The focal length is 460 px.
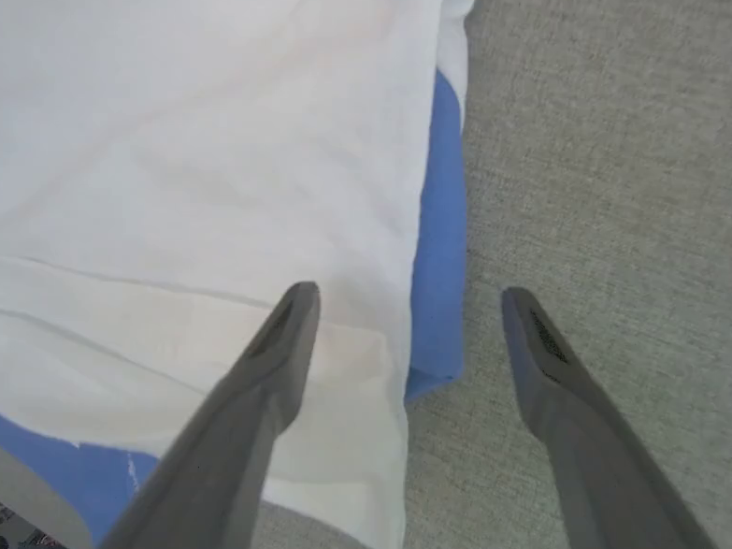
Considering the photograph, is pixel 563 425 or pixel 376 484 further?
pixel 376 484

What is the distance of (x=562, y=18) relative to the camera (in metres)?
0.115

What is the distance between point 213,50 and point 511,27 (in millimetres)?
94

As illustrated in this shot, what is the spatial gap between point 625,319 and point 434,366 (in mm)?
51

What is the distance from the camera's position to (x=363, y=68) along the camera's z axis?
0.122 metres

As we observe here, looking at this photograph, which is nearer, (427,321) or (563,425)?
(563,425)

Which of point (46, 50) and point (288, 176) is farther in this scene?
point (46, 50)

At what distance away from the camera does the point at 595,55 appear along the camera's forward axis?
11.3 cm

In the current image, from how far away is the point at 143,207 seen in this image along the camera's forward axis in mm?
159

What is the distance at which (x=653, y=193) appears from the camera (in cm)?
11.0

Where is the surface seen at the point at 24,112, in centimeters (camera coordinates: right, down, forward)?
(-12.9, -6.1, 17.7)

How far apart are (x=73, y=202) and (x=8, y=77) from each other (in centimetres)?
6.2

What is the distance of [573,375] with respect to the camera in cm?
8.0

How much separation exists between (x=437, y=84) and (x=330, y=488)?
11.5 cm

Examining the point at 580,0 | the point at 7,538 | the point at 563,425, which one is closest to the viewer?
the point at 563,425

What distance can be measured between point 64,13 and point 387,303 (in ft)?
0.529

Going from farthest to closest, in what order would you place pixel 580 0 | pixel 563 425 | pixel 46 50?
1. pixel 46 50
2. pixel 580 0
3. pixel 563 425

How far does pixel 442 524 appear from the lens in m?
0.134

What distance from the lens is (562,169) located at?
0.381 ft

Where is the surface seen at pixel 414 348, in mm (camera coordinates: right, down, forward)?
(14, 20, 128)

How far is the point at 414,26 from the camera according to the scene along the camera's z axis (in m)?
0.113

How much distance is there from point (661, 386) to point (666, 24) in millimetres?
91

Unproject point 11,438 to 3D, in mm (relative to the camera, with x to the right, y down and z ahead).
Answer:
(-139, 64, 188)
